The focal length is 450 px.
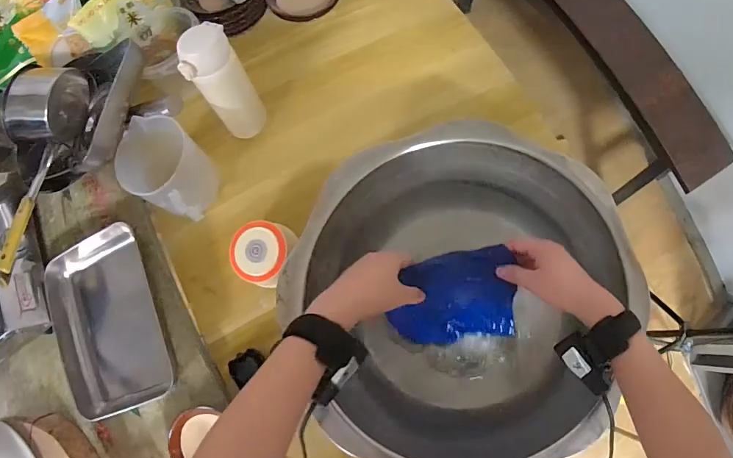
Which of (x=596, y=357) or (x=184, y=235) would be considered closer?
(x=596, y=357)

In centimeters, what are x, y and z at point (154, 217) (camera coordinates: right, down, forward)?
(-32.2, -2.4, 63.5)

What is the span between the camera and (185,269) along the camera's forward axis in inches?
24.48

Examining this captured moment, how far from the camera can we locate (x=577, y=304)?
1.294 ft

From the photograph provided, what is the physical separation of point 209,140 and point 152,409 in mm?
419

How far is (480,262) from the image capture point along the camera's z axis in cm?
46.5

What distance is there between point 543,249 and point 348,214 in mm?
239

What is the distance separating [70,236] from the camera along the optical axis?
2.078 ft

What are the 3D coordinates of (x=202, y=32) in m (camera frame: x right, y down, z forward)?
(-0.191, -0.231, 0.468)

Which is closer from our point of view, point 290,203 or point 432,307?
point 432,307

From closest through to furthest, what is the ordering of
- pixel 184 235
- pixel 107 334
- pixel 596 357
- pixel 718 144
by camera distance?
pixel 596 357 < pixel 184 235 < pixel 107 334 < pixel 718 144

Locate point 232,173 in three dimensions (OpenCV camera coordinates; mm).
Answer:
(-202, -86, 660)

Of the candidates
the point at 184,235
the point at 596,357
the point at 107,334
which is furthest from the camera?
the point at 107,334

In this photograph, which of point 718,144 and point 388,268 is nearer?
point 388,268

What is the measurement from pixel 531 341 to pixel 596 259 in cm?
14.0

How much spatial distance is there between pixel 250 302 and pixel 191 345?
10.4cm

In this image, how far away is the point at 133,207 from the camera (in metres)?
0.63

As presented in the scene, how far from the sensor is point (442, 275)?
1.562ft

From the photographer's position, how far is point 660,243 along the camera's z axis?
1.28 m

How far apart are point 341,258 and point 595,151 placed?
3.680 ft

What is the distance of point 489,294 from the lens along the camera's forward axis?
1.633ft

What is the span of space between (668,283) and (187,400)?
141.5 cm

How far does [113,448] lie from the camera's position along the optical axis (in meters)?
0.56
